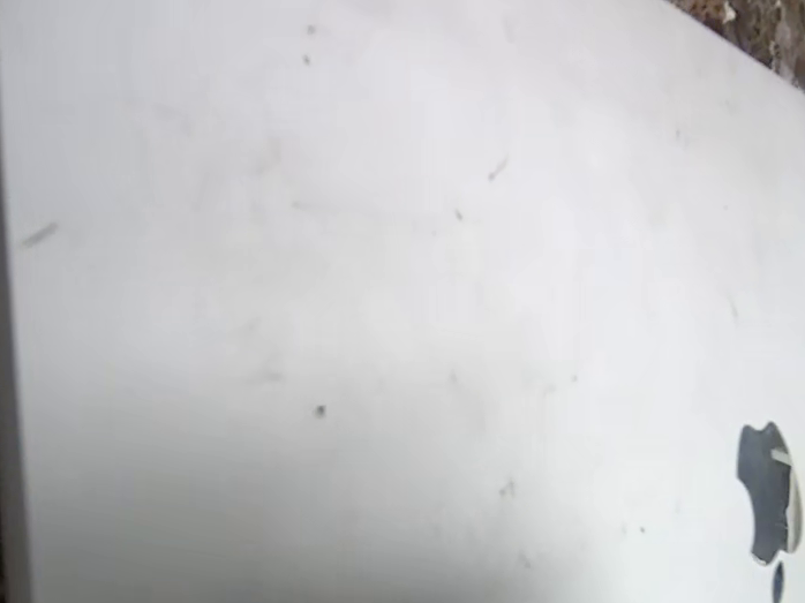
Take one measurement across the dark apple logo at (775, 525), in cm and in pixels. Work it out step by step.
Physical size ≈ 3.2 cm
Edge pixels: (759, 429), (784, 578)
Apparent size = √((784 - 759)² + (578 - 429)²) = 151 px
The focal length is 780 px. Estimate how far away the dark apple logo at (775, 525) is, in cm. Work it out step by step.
Depth = focal length · physical size / apparent size = 780 · 3.2 / 151 = 16.5 cm
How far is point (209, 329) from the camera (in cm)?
8.7
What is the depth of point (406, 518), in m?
0.102
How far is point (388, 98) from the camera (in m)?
0.109
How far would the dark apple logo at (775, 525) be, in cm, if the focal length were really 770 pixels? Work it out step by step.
Depth = focal length · physical size / apparent size = 770 · 3.2 / 151 = 16.3 cm
